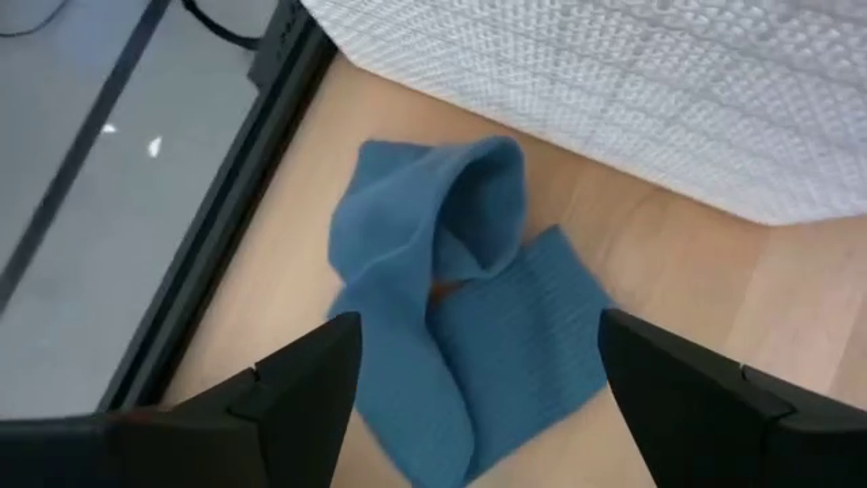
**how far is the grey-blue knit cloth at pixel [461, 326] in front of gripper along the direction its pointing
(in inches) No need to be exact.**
The forward distance from the fingertips along the approach axis to the grey-blue knit cloth at pixel [461, 326] is 4 inches.

